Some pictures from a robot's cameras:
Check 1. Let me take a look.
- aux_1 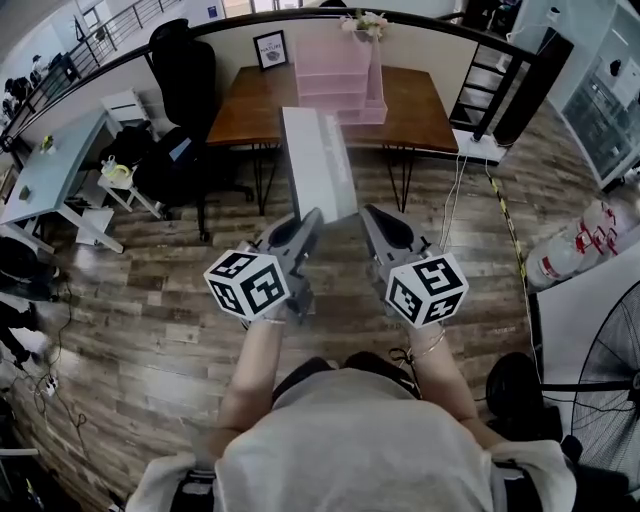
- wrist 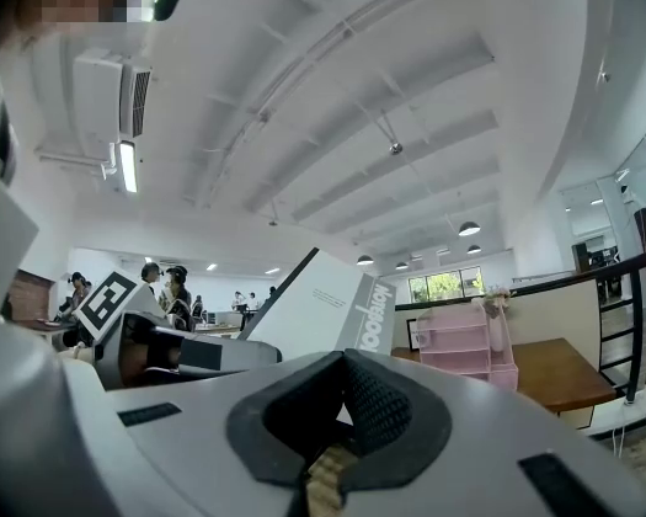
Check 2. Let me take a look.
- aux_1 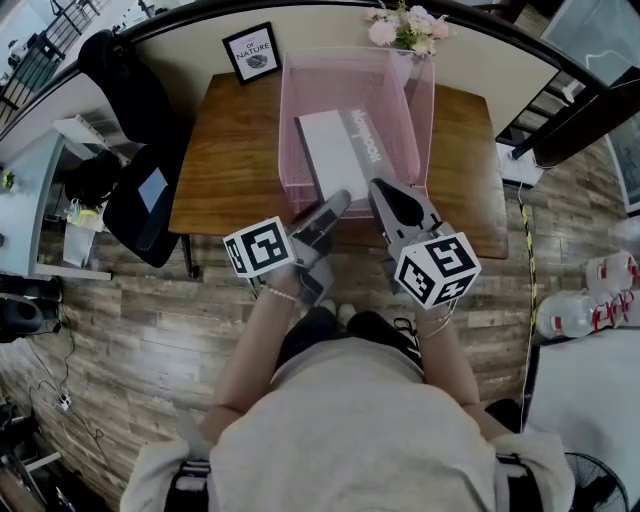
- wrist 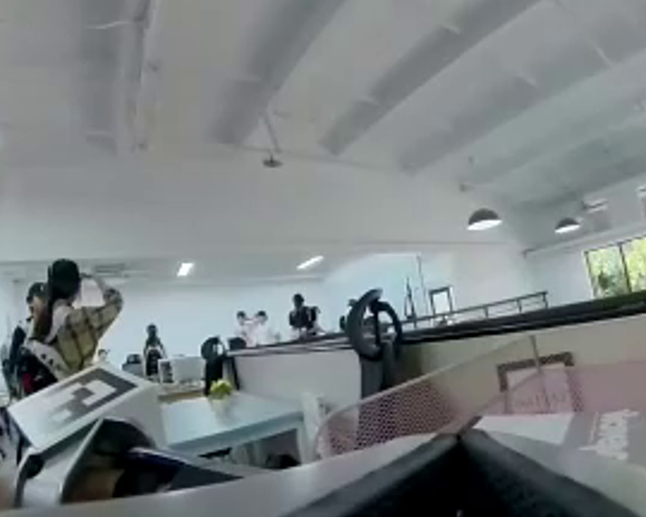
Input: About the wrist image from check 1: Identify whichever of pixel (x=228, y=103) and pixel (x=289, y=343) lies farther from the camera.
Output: I think pixel (x=228, y=103).
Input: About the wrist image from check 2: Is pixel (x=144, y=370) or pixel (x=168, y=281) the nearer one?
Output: It looks like pixel (x=144, y=370) is nearer.
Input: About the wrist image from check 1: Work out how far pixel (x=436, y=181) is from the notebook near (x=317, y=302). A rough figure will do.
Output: I get 16 ft.
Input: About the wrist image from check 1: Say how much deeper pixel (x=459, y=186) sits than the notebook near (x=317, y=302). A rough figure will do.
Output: That's about 11 ft.
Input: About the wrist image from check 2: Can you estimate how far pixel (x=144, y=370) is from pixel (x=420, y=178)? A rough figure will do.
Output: 15 ft
